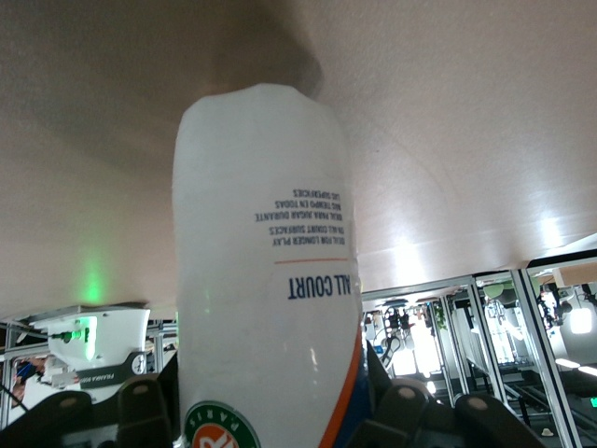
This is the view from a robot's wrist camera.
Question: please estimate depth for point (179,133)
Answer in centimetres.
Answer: Around 12.7 centimetres.

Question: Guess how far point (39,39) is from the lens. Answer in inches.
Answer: Around 4.4 inches.

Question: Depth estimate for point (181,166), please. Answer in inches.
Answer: Around 4.7 inches.

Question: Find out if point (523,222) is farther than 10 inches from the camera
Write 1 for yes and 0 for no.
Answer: 1

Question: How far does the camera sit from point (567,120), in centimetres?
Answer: Around 22.1 centimetres.

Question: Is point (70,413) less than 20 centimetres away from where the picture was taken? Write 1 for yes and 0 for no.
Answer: 1

